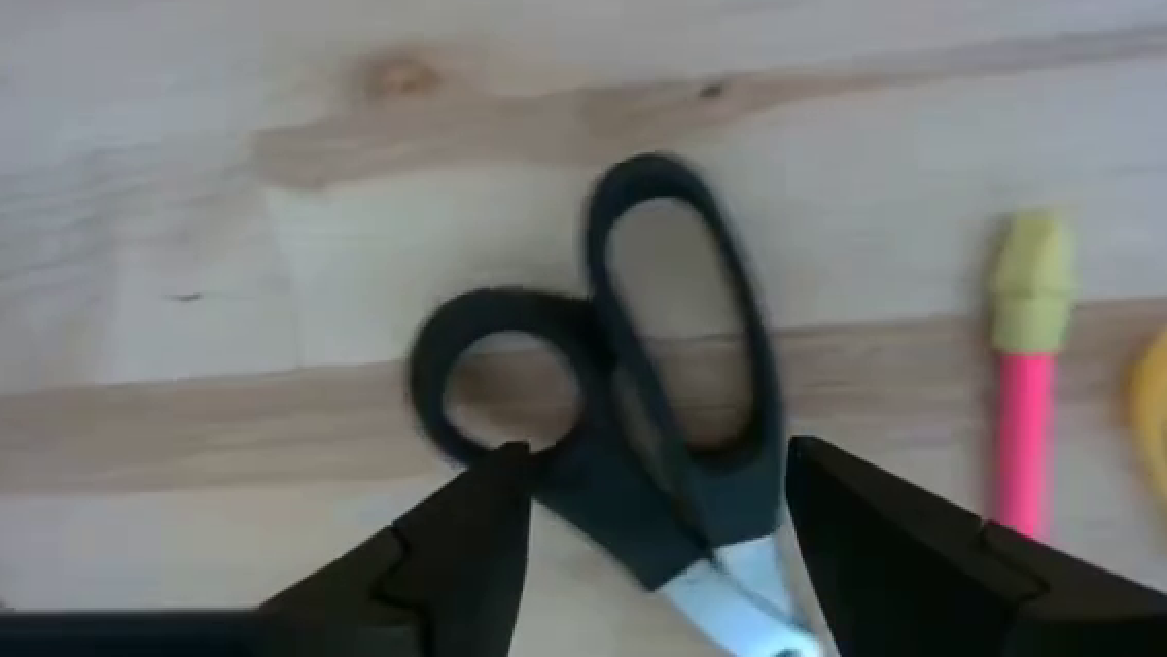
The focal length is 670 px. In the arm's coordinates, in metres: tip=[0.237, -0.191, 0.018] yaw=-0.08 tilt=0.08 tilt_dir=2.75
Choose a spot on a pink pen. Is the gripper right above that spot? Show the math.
Pink pen: at (1034, 277)
Where the gripper would land: (654, 410)
Gap right in the picture ≈ 0.069 m
Gap up in the picture ≈ 0.026 m
Picture right, in the arm's axes = (cos(yaw), sin(yaw)) = (cos(-0.08), sin(-0.08)) = (0.997, -0.080)
Picture up, in the arm's axes = (-sin(yaw), cos(yaw)) = (0.080, 0.997)
Move = gap right × picture right + gap up × picture up = 0.069 × (0.997, -0.080) + 0.026 × (0.080, 0.997) = (0.071, 0.020) m
Goal = tip + move = (0.237, -0.191) + (0.071, 0.020) = (0.308, -0.171) m
Distance to move = √(0.071² + 0.020²) = 0.074 m
Lined up (within 0.02 m)? 0.074 ≥ 0.02, so no
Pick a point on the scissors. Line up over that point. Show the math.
Scissors: at (686, 538)
Where the gripper would land: (654, 410)
Gap right in the picture ≈ 0.007 m
Gap up in the picture ≈ -0.028 m
Picture right, in the arm's axes = (cos(yaw), sin(yaw)) = (cos(-0.08), sin(-0.08)) = (0.997, -0.080)
Picture up, in the arm's axes = (-sin(yaw), cos(yaw)) = (0.080, 0.997)
Move = gap right × picture right + gap up × picture up = 0.007 × (0.997, -0.080) + (-0.028) × (0.080, 0.997) = (0.005, -0.028) m
Goal = tip + move = (0.237, -0.191) + (0.005, -0.028) = (0.242, -0.219) m
Distance to move = √(0.005² + (-0.028)²) = 0.028 m
Already lined up (within 0.02 m)? 0.028 ≥ 0.02, so no
